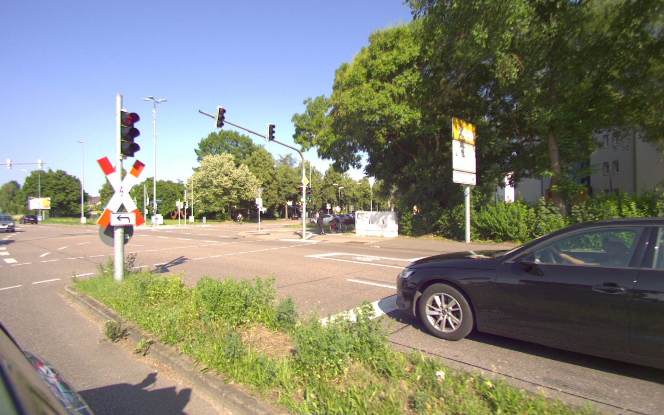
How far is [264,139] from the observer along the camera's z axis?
17774 millimetres

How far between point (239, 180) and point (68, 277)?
49862 mm

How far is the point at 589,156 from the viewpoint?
14676mm

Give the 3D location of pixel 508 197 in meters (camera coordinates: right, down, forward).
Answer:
(8.91, -0.40, 16.88)

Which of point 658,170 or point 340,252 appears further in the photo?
point 658,170

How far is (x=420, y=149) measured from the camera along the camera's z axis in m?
23.2

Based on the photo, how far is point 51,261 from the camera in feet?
35.6

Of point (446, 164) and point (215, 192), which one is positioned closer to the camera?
point (446, 164)

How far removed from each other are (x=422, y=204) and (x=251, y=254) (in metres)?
10.8

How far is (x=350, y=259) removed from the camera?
38.0 ft

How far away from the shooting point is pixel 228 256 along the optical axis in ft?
39.5

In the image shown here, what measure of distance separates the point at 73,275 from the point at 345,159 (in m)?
17.9

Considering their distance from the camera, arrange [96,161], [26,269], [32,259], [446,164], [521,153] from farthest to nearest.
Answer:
[446,164]
[521,153]
[32,259]
[26,269]
[96,161]

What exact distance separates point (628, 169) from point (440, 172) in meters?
26.3

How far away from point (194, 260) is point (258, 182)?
50.8 meters

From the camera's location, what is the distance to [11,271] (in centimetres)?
883

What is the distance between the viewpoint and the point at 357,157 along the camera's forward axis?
19.9m

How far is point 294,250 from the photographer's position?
15.0 meters

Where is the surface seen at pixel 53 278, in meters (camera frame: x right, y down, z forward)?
(-6.12, 1.56, 7.72)

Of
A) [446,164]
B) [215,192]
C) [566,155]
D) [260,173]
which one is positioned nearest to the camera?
[566,155]

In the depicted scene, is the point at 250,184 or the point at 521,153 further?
the point at 250,184

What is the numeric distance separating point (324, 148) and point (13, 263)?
15.3 m

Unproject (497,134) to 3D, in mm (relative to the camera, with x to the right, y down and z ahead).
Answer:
(9715, -3977, 19630)
